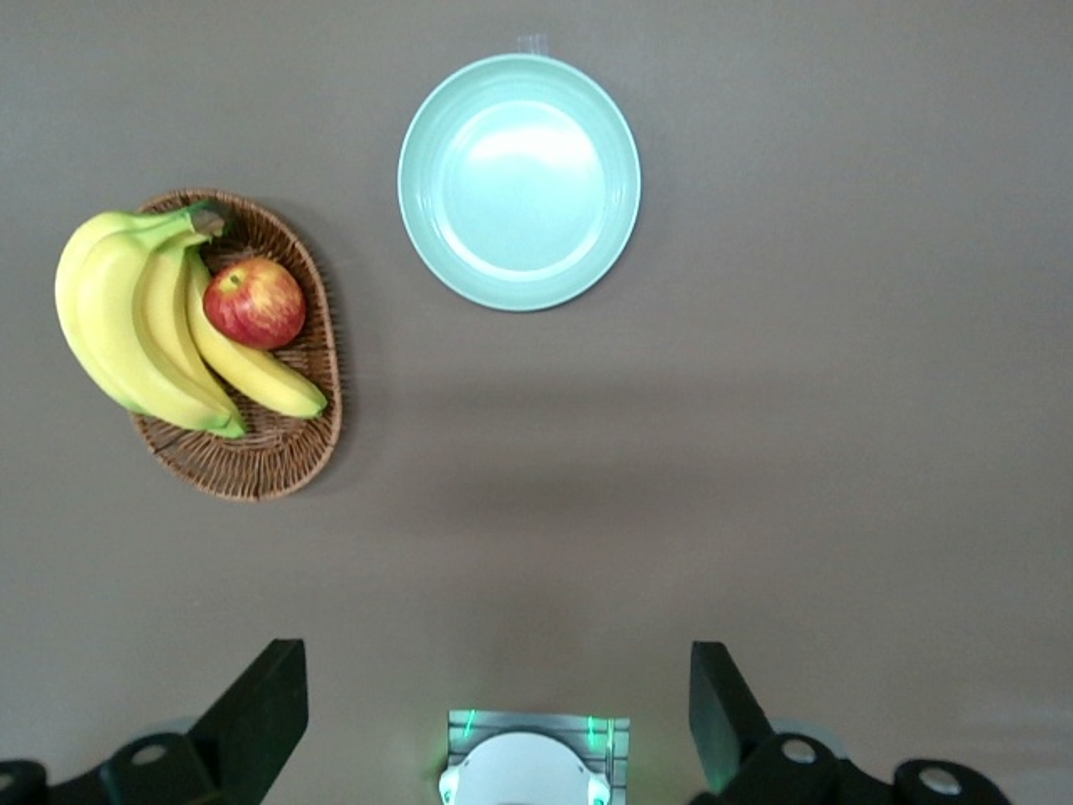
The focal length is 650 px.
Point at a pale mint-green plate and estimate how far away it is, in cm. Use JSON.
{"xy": [520, 166], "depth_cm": 53.8}
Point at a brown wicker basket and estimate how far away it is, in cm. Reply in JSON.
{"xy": [265, 465], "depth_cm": 61.4}
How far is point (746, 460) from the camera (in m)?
0.600
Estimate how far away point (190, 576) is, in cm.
67.3
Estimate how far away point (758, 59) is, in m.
0.510
